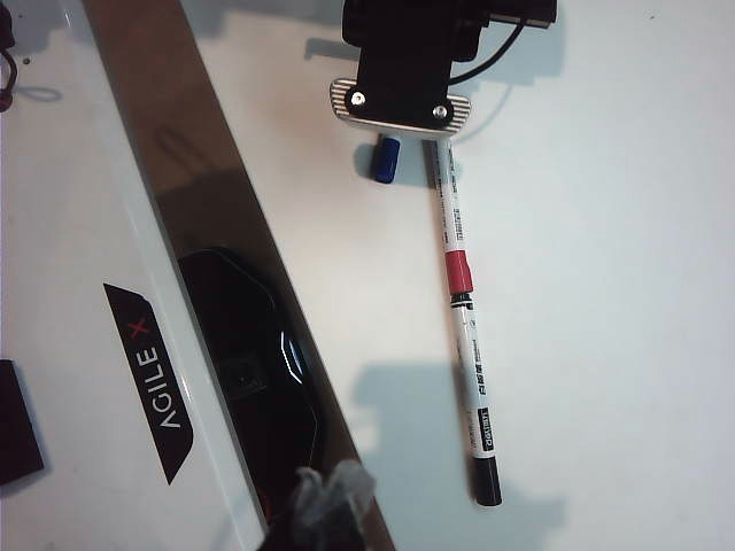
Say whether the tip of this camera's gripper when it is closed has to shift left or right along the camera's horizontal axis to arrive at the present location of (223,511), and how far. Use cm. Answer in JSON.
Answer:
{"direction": "left", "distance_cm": 9.5}

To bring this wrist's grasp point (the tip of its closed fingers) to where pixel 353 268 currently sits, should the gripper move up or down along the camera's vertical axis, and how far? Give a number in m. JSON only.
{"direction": "up", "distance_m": 0.042}

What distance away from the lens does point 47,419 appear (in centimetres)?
37.1

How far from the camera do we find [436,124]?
0.289 metres

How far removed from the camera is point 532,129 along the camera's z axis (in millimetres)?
411

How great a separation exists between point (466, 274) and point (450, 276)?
0.012 meters

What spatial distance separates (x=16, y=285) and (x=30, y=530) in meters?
0.173

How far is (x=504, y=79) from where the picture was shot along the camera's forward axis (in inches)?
16.39

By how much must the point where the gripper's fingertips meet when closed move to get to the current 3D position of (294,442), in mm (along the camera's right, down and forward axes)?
(-140, 280, 887)

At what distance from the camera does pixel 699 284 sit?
395mm

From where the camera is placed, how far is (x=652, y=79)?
41.9 cm

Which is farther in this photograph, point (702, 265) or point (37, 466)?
point (702, 265)

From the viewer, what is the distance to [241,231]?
1112 mm

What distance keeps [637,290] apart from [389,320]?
0.188 metres

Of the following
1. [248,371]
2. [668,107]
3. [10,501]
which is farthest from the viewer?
[248,371]

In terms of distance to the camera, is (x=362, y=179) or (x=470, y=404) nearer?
(x=470, y=404)

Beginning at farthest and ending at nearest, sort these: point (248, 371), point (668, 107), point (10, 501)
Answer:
point (248, 371)
point (668, 107)
point (10, 501)

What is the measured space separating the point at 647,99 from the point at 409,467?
33.9 cm

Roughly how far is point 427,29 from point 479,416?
250 mm

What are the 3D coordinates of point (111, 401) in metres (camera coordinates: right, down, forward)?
(-0.186, 0.090, 0.373)

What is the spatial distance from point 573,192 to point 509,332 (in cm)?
12.0

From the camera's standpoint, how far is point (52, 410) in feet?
1.219

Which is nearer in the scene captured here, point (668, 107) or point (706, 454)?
point (706, 454)

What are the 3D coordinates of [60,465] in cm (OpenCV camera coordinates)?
(-21.9, 13.4, 36.6)

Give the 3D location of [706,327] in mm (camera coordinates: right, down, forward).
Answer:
(248, 40, 391)

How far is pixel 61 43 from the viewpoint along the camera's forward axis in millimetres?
410

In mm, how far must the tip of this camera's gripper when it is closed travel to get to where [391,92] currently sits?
238
